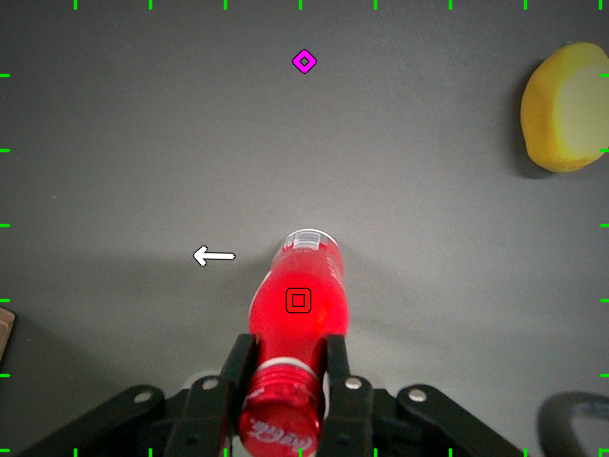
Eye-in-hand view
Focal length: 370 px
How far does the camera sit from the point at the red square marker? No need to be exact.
15 centimeters

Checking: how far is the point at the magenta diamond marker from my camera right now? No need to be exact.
26 centimeters

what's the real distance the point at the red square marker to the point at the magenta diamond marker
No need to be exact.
19 centimeters

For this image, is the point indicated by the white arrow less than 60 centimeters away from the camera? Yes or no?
yes

